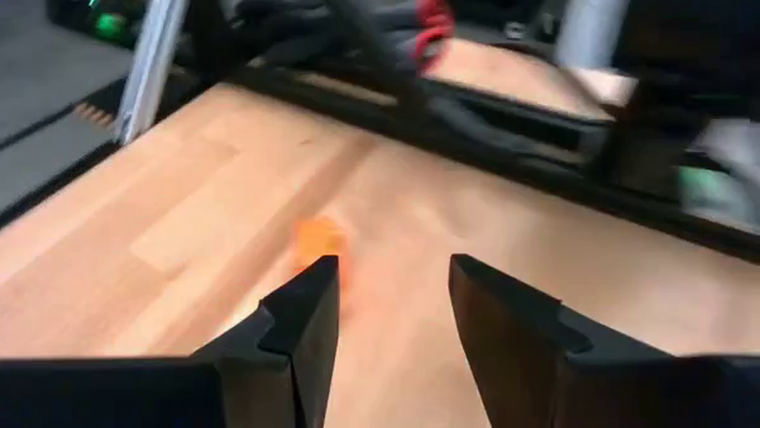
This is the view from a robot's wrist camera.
Along the approach axis only, how far from the fingertips to the blurred orange block seen at (x=320, y=242) (cm)? Number only. 11.7
The gripper needs to line up with the blurred orange block seen at (x=320, y=242); what side-to-side move does that take (cm)? Number only. Positive means right. -3.3
